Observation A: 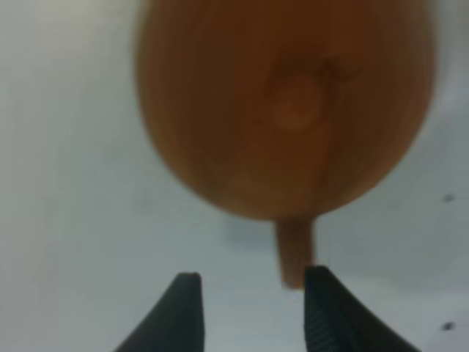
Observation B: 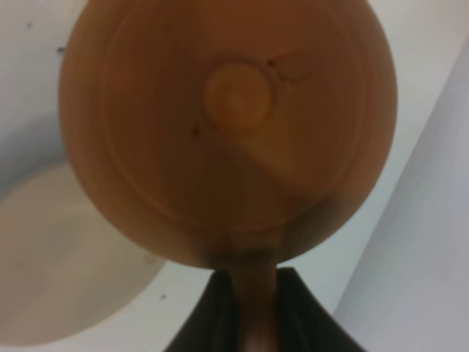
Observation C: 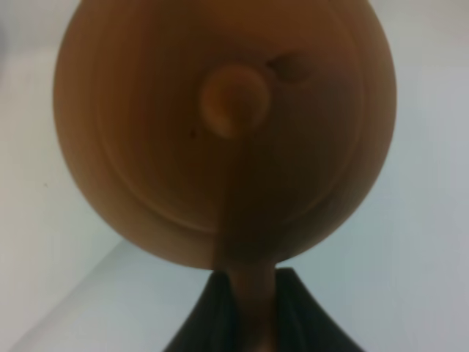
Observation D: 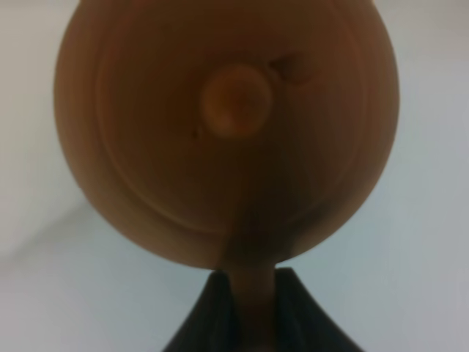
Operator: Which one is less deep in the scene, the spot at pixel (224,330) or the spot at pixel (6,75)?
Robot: It looks like the spot at pixel (224,330) is nearer.
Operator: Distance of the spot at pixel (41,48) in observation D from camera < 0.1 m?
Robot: Nope.
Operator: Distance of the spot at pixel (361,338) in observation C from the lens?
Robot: I'd say 0.342 m.
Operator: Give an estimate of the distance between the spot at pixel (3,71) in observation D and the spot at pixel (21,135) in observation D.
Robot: My estimate is 0.056 m.
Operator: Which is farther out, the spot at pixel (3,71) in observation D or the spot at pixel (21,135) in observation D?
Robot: Farther: the spot at pixel (21,135) in observation D
